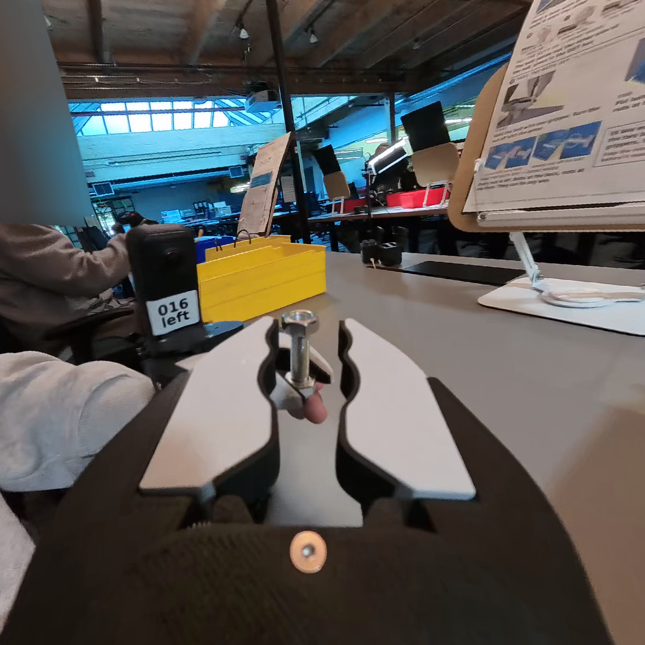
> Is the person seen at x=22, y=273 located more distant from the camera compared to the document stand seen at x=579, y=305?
yes
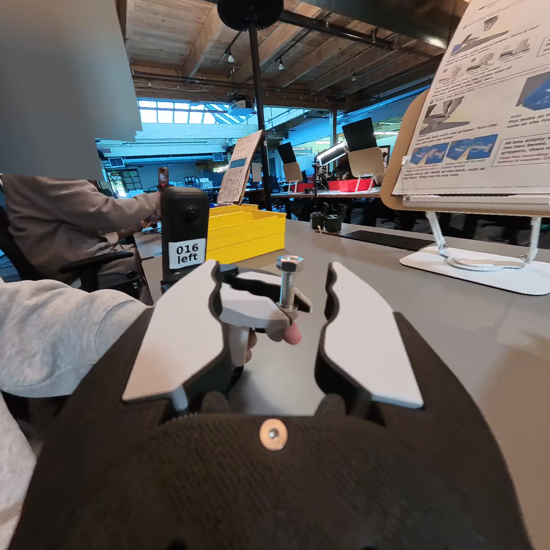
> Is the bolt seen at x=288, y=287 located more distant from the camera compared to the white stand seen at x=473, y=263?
no
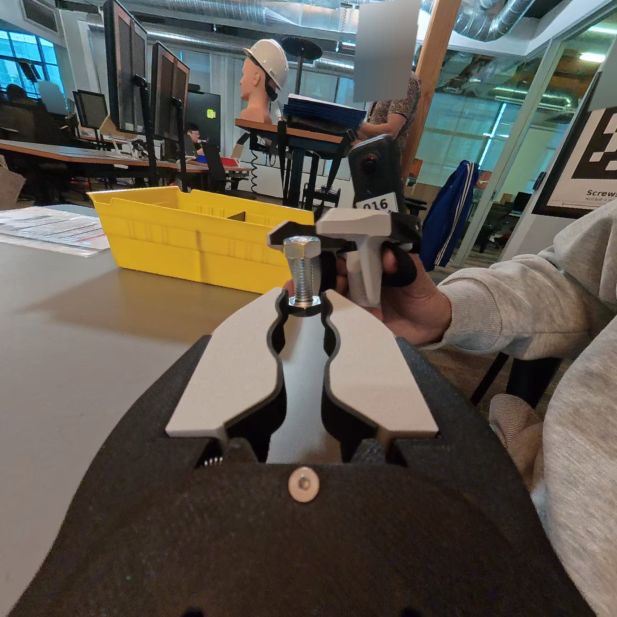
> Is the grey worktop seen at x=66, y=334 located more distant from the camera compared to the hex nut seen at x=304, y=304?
yes
